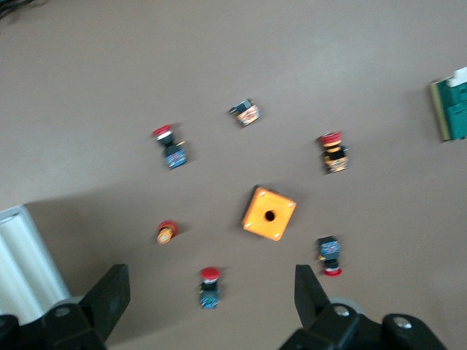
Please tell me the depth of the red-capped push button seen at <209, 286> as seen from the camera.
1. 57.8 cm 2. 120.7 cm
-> 1. 57.8 cm
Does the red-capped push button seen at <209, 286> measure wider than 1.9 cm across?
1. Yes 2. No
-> 1. Yes
